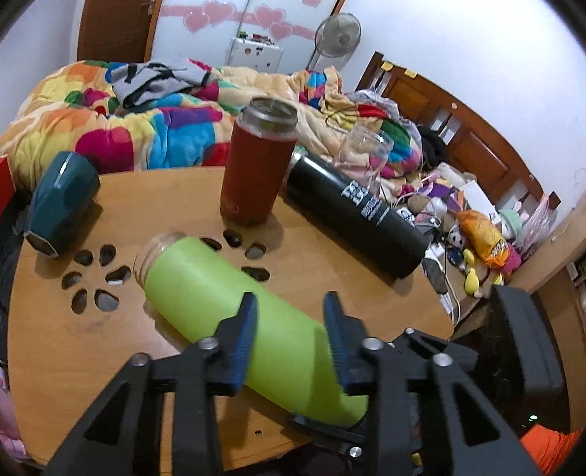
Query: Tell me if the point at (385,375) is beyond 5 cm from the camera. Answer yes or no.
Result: Yes.
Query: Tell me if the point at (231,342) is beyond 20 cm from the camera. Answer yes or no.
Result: No.
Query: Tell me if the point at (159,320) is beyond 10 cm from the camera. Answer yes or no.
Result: Yes.
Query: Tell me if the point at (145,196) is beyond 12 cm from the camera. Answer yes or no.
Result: Yes.
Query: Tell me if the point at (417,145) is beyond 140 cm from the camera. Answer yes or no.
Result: No.
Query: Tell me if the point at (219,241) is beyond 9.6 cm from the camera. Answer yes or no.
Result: Yes.
